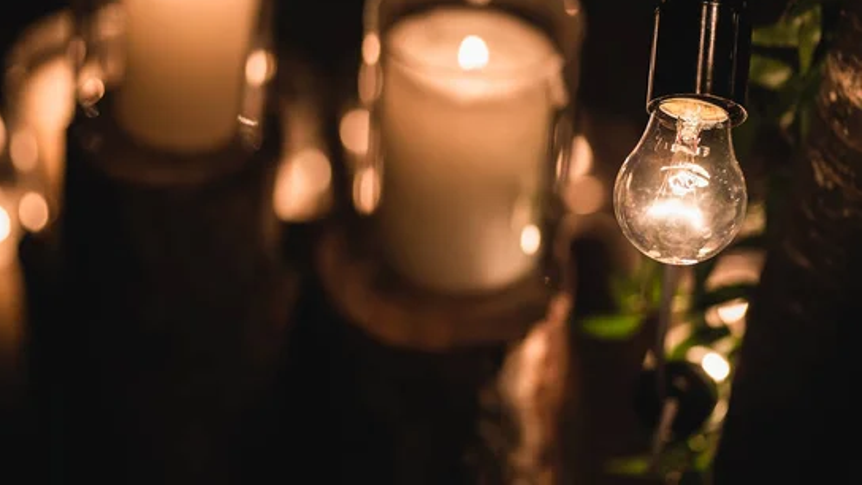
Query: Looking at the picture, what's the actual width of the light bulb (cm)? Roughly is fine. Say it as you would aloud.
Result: Six centimetres
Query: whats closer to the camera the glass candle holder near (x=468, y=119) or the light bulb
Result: The light bulb
